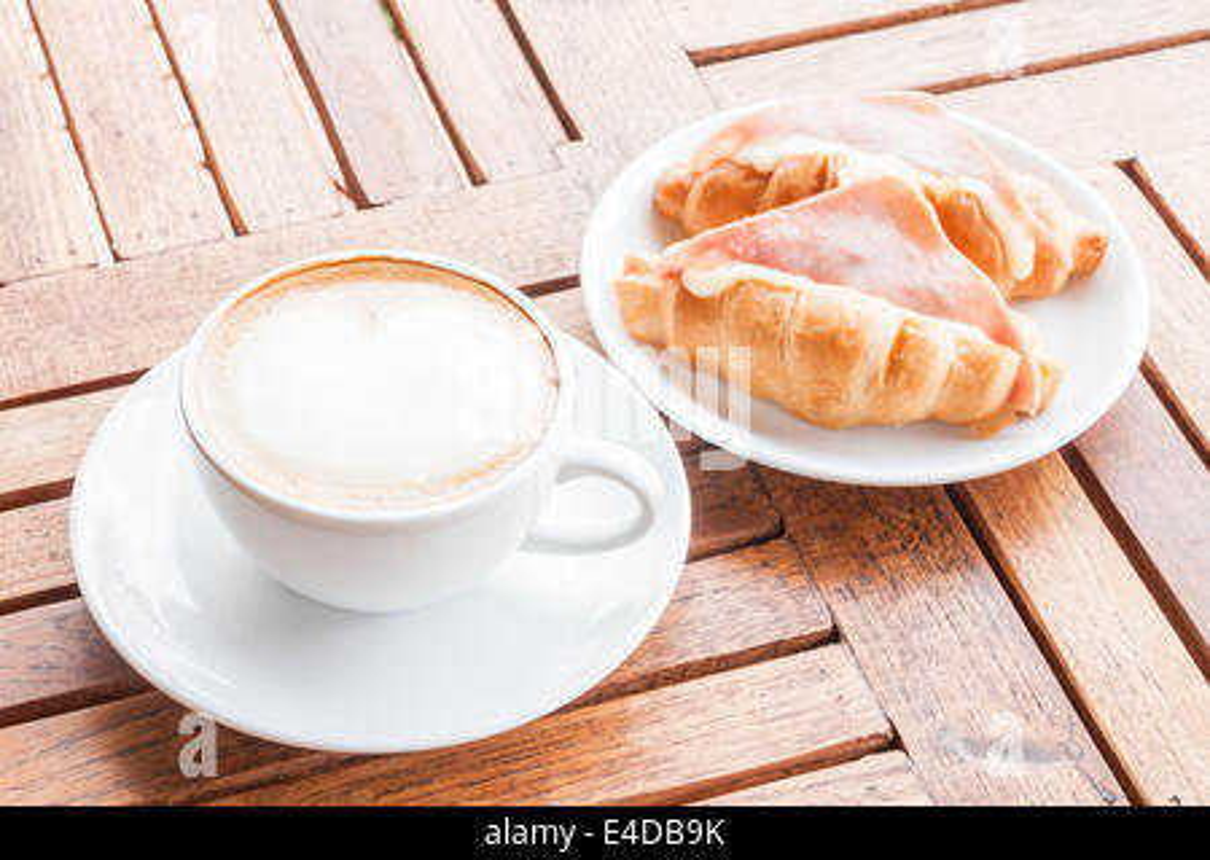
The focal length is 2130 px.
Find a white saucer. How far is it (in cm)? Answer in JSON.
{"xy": [340, 651], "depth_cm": 50.3}
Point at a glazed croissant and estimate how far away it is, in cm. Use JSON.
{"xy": [902, 151], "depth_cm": 62.4}
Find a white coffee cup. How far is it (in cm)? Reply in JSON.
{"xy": [423, 530], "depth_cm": 47.9}
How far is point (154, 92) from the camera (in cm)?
68.4
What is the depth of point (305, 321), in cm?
51.4
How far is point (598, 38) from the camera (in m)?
0.72
